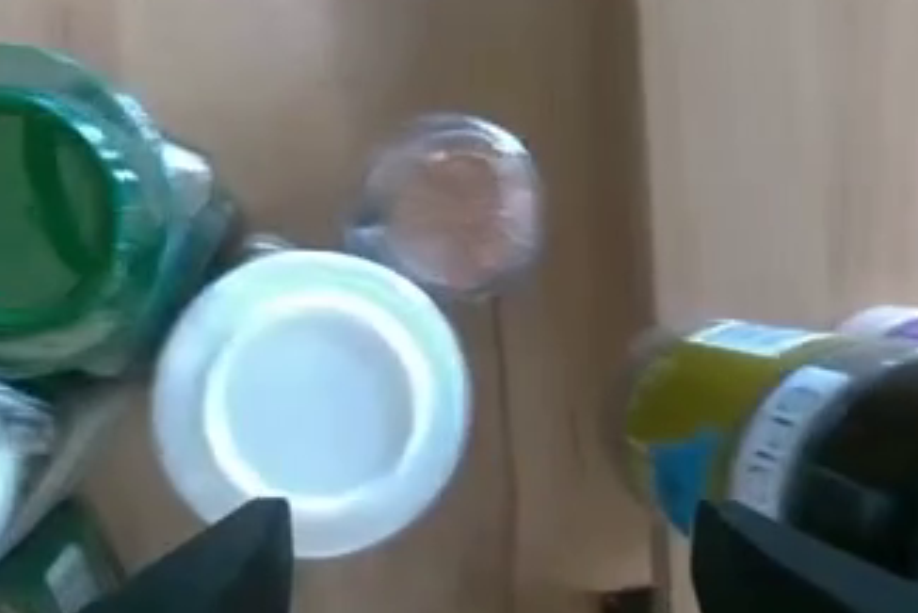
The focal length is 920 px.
Question: Which side should I shove the green-capped jar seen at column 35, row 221 from, left or right, so it slides out of the frame across the more distant side edge?
Answer: left

Question: Should a hand pushing the green-capped jar toward the gripper rest on its left side, camera's view?
Answer: yes

